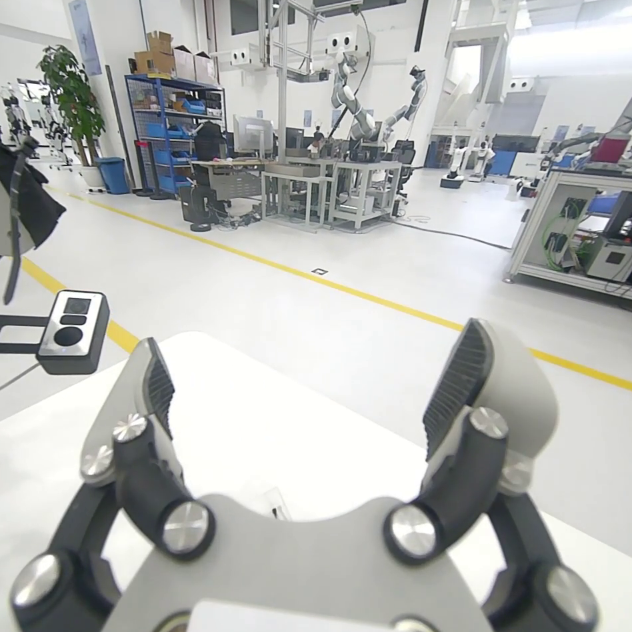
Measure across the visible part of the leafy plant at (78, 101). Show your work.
Real size ≈ 53.4 cm
Edges: (59, 110), (94, 94)
Size in pixels = √((94 - 59)² + (110 - 94)²) = 38 px
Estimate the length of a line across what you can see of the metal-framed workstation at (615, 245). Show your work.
Real size ≈ 84.6 cm
Edges: (604, 293), (631, 176)
Size in pixels = √((631 - 604)² + (293 - 176)²) = 120 px
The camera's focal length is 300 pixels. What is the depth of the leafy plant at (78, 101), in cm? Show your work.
Depth = focal length × real size / size in pixels = 300 × 53.4 / 38 = 421.6 cm
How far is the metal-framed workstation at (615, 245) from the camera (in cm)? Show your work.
Depth = focal length × real size / size in pixels = 300 × 84.6 / 120 = 211.5 cm
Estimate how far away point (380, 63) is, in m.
5.24
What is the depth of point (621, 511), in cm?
105.4
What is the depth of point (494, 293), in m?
2.52
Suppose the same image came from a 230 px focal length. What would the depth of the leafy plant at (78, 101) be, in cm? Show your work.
Depth = focal length × real size / size in pixels = 230 × 53.4 / 38 = 323.2 cm
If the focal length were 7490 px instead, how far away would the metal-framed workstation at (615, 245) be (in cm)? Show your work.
Depth = focal length × real size / size in pixels = 7490 × 84.6 / 120 = 5280.4 cm
